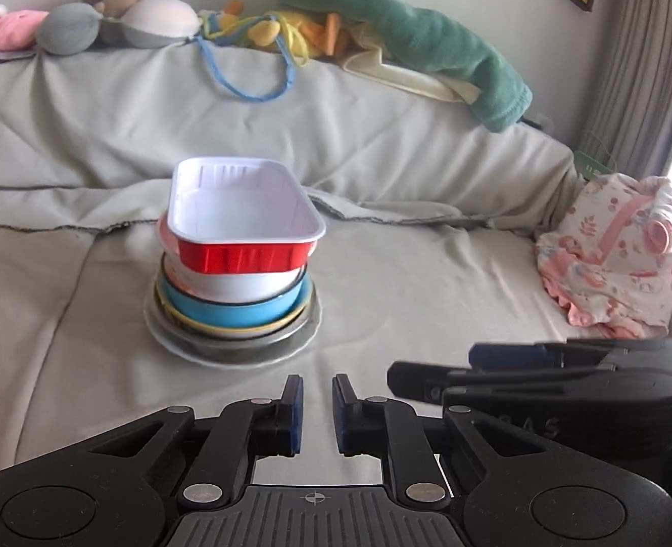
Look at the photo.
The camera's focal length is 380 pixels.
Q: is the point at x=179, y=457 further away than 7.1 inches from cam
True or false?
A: False.
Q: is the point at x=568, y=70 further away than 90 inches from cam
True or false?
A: False.
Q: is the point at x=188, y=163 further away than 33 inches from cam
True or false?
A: False.
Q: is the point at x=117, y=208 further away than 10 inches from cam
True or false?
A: True.
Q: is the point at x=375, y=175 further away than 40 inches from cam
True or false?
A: False.
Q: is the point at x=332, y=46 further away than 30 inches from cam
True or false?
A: False.
